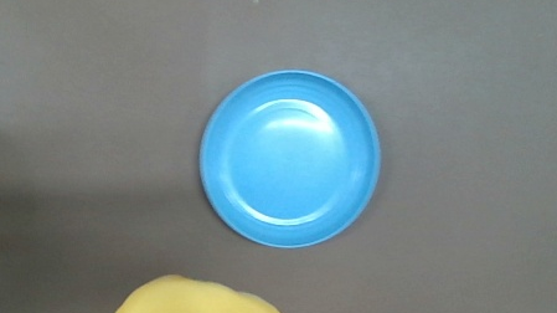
the plate near (290,145) width, estimated (inches):
7.9
viewer distance to the plate near (290,145) (inches):
21.6
